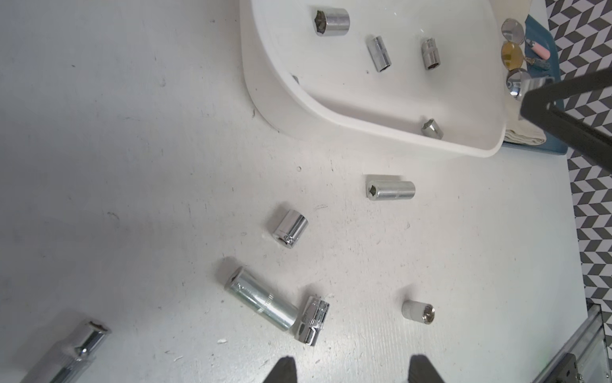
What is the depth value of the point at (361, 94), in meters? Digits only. 0.256
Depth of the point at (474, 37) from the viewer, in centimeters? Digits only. 27.3
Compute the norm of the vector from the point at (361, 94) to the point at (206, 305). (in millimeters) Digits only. 210
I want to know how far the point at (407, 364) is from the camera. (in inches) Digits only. 9.2
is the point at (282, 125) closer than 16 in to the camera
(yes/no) Yes.
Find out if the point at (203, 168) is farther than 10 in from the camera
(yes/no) No.
